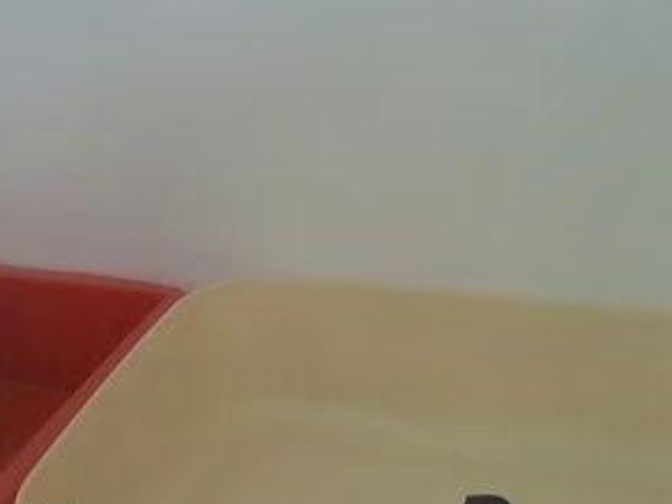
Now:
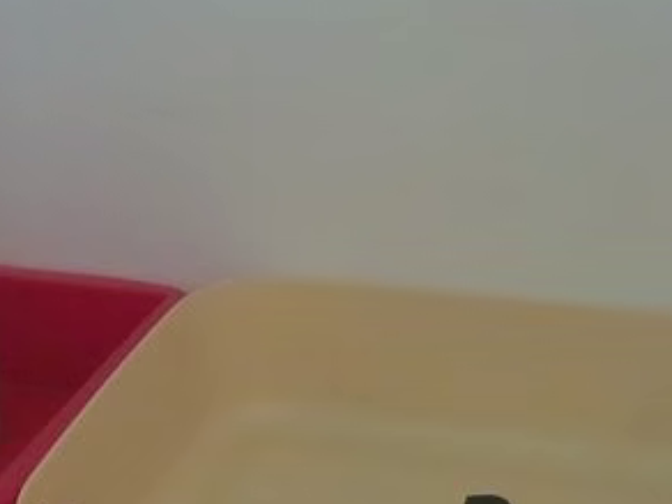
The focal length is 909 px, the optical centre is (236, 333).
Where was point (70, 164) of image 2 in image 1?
[68, 163]
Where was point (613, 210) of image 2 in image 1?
[612, 208]
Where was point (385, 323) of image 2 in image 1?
[384, 322]
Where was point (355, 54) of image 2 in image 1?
[354, 52]
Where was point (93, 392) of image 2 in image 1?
[91, 391]
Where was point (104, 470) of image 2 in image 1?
[103, 469]
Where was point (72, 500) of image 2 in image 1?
[72, 500]
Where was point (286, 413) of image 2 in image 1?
[286, 412]
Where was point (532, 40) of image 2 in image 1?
[531, 38]
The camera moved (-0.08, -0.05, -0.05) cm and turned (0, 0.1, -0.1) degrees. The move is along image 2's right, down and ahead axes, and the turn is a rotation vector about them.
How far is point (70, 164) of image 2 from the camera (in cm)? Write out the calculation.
Match in image 1: (68, 163)
Lens distortion: small
Without the rotation = (68, 163) rotated by (0, -0.1, 0.1) degrees = (67, 163)
Disparity in x = 67 - 70 = -3 px, too small to triangulate
Estimated depth ≈ 47.4 cm
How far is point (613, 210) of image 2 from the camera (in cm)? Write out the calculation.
Match in image 1: (612, 208)
Lens distortion: small
Without the rotation = (612, 208) rotated by (0, -0.1, 0.1) degrees = (610, 209)
Disparity in x = 610 - 613 = -3 px, too small to triangulate
Estimated depth ≈ 41.3 cm
